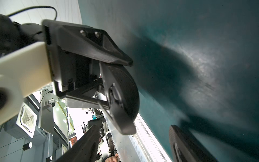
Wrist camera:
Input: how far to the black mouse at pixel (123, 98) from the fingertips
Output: about 4.1cm
